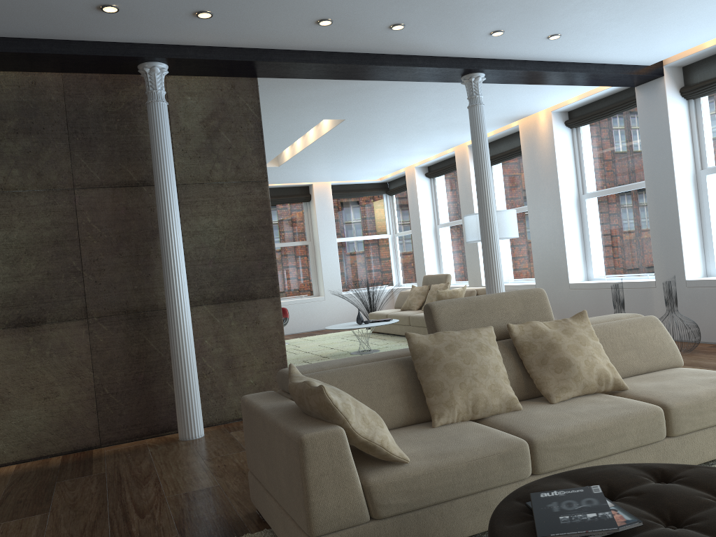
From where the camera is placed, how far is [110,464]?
4.28 meters

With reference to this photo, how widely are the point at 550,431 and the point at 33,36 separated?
4173mm

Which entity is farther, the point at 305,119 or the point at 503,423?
the point at 305,119

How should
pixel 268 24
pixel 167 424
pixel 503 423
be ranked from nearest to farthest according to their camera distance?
pixel 503 423, pixel 268 24, pixel 167 424

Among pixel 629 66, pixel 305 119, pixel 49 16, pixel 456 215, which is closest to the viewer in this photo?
pixel 49 16

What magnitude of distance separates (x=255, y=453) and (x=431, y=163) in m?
9.45

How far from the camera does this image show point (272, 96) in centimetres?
628

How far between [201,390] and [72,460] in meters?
1.06

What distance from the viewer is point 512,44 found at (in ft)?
18.0

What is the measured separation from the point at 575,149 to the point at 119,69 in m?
6.04

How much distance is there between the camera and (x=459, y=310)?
335cm

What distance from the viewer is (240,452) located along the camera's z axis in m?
4.23

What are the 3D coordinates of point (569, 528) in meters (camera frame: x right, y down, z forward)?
(0.59, 0.73, 1.74)

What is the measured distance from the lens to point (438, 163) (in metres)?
11.7

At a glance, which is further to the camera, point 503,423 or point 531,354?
point 531,354

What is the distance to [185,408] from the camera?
4.73 meters

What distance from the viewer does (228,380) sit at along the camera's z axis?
5.17 metres

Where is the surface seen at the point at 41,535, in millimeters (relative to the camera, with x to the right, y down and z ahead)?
(-1583, 1338, 3101)

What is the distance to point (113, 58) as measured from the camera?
4565 millimetres

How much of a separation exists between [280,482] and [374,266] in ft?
36.3

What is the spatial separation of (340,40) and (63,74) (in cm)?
217

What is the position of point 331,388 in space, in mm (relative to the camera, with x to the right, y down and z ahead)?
(-108, 479, 2477)

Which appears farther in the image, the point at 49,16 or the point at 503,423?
the point at 49,16
